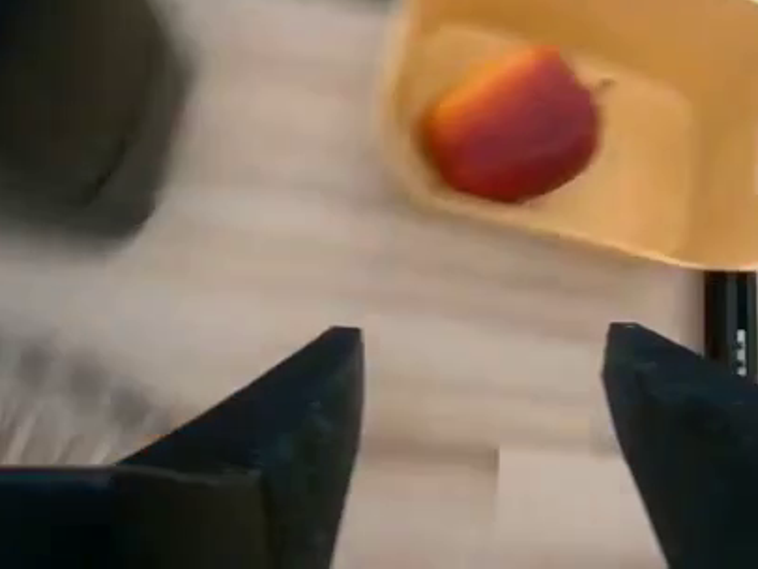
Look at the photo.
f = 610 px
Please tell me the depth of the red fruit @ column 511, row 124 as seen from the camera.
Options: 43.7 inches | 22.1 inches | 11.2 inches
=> 11.2 inches
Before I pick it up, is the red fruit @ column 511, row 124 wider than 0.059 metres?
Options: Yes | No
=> Yes
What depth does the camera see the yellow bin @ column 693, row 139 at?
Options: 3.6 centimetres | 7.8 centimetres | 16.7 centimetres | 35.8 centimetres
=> 35.8 centimetres
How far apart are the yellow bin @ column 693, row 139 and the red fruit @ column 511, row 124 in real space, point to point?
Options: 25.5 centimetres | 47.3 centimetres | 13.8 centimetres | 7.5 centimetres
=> 13.8 centimetres
